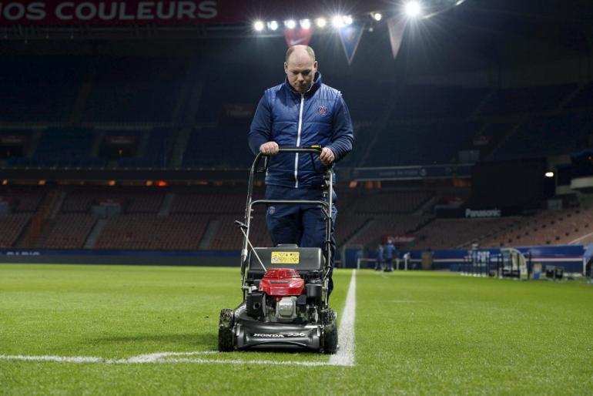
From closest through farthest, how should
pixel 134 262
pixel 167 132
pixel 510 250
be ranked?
1. pixel 510 250
2. pixel 134 262
3. pixel 167 132

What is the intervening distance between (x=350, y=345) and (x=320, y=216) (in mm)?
1046

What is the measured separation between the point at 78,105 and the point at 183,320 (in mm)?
51126

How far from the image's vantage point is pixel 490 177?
44531 mm

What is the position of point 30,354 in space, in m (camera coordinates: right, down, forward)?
(-1.74, 1.02, 4.93)

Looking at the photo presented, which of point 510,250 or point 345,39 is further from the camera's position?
point 345,39

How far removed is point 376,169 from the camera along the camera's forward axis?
50.0 metres

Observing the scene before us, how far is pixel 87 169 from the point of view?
5238 cm

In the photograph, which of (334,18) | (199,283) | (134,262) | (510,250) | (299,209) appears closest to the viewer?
(299,209)

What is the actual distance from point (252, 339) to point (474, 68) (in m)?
49.7

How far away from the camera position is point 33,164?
173 feet

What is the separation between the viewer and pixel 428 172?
48.3 meters

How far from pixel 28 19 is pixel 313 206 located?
36.1m

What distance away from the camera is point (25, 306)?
31.6ft

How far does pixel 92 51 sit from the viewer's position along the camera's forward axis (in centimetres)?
5456

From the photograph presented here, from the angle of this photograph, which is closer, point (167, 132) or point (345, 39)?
point (345, 39)

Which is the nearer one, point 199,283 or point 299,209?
point 299,209

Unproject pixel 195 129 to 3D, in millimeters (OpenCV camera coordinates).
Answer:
(-7329, -4970, 54969)

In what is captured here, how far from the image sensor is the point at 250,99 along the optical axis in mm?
54969

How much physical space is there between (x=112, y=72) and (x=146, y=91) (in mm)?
3298

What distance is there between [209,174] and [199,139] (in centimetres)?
349

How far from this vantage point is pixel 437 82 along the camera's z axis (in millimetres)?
53844

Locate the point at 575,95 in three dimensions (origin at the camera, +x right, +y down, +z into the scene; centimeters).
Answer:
(1702, -627, 4597)
